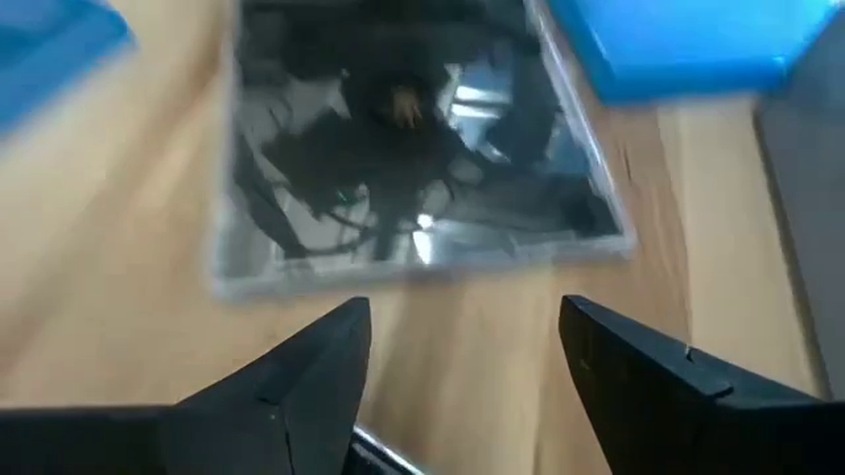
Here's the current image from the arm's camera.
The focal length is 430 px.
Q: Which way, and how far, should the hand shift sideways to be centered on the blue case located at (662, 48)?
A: Roughly 9.2 cm to the right.
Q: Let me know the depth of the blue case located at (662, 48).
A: That's 18.9 cm.
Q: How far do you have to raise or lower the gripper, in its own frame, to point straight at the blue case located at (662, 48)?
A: Just 6.9 cm up.
